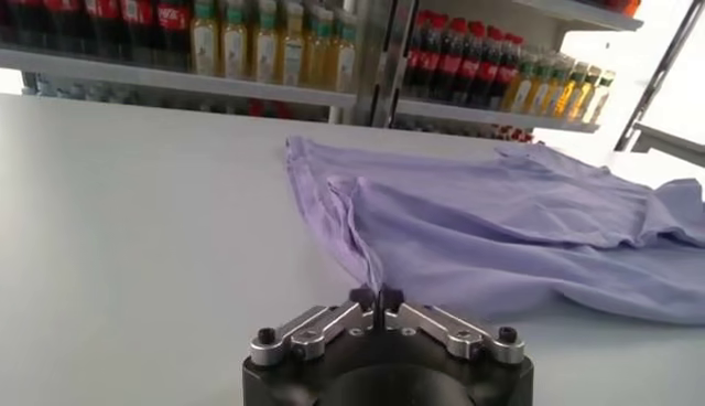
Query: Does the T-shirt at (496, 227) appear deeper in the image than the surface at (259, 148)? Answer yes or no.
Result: No.
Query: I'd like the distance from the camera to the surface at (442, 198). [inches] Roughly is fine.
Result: 15 in or so.
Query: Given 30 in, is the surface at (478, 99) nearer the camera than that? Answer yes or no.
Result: No.
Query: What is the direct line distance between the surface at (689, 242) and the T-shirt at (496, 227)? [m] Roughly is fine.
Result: 0.24 m
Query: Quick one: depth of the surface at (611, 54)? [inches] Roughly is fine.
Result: Close to 55 in.
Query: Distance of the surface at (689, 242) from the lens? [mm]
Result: Close to 383 mm.
